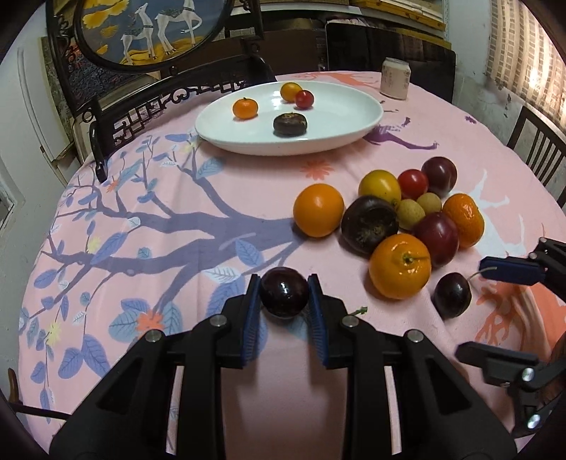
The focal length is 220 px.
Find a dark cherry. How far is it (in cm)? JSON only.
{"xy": [284, 291], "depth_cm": 10.7}
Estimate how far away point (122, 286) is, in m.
0.140
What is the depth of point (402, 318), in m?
0.114
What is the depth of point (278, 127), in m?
0.237
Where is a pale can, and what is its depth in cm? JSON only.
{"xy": [395, 82], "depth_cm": 34.1}
